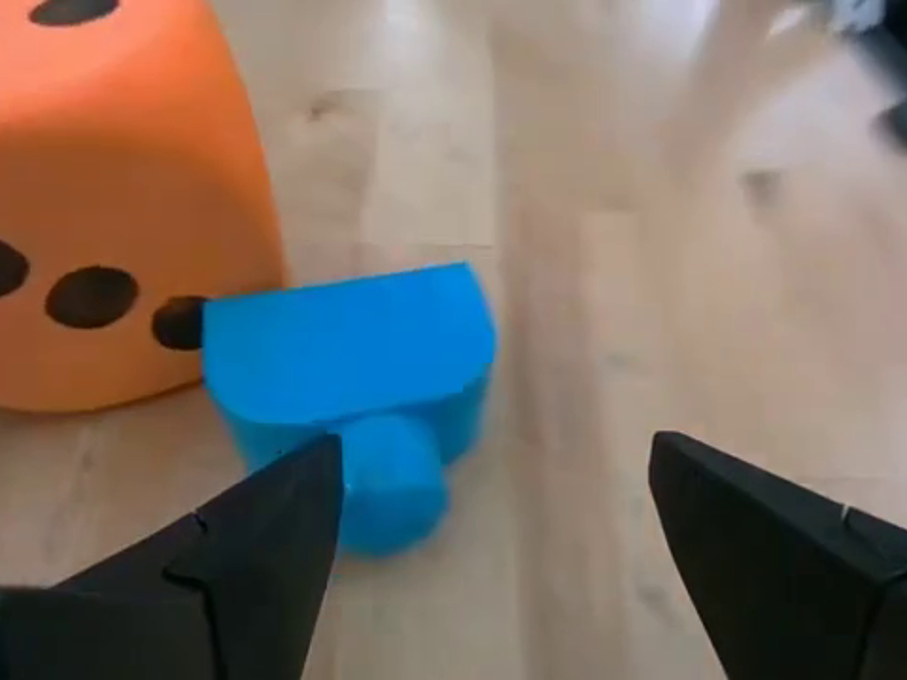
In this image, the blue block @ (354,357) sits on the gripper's left.
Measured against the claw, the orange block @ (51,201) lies left.
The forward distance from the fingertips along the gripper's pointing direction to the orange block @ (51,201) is 0.024 metres.
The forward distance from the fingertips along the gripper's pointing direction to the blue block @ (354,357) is 0.028 metres.
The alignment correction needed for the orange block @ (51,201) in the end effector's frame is 0.085 metres left and 0.042 metres up.
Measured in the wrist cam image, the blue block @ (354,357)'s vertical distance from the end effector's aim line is 0.007 metres up.
